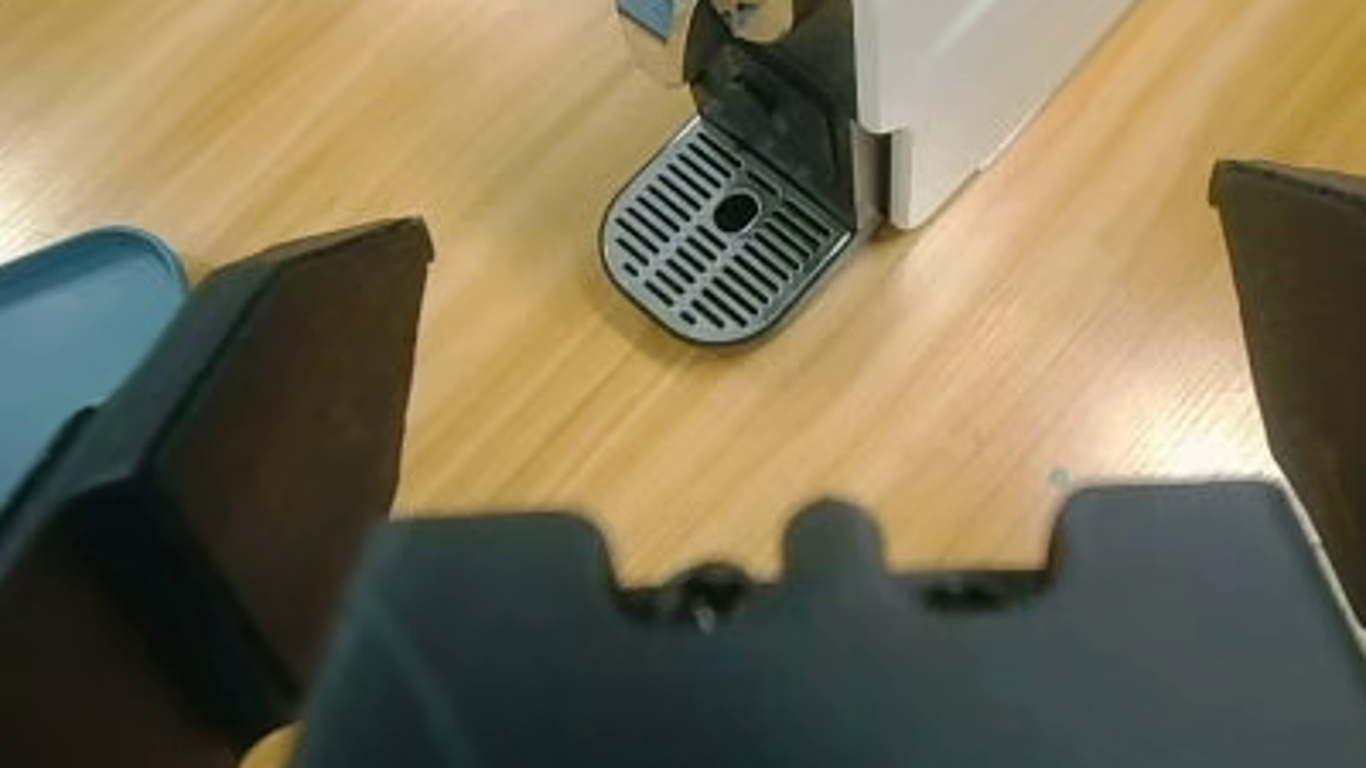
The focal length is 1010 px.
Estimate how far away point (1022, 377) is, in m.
0.390
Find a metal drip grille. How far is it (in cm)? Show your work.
Location: (718, 244)
Edge pixels: (633, 177), (793, 305)
Apparent size = √((793 - 633)² + (305 - 177)²) = 205 px
Actual size ≈ 8.3 cm
Depth = focal length · actual size / apparent size = 1010 · 8.3 / 205 = 40.9 cm
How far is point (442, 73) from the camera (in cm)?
45.2
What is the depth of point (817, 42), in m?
0.276
